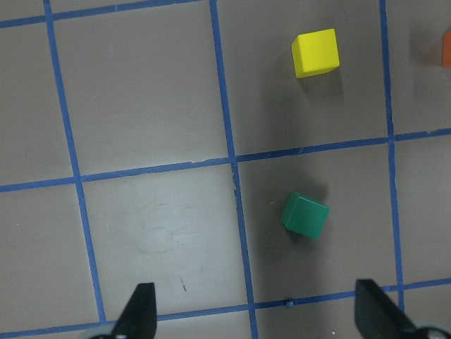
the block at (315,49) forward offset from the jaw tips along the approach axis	0.294 meters
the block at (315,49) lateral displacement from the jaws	right by 0.101 meters
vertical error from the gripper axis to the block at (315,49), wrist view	up by 0.185 meters
